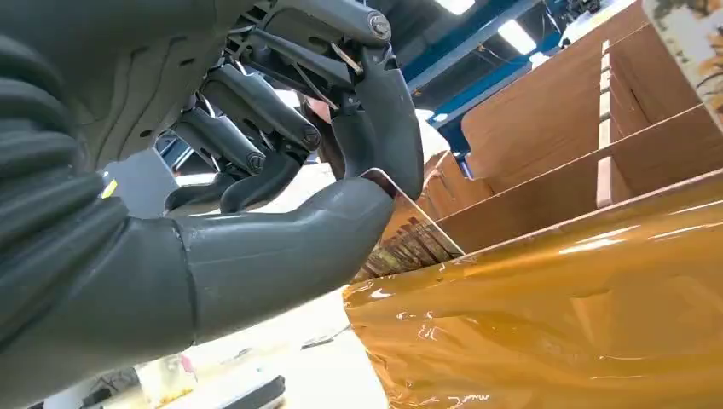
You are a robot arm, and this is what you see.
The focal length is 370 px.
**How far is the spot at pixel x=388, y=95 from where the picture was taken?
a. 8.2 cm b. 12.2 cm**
b.

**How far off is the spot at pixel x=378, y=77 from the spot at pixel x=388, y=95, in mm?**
6 mm.

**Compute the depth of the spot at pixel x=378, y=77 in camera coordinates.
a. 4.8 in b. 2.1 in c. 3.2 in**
a.

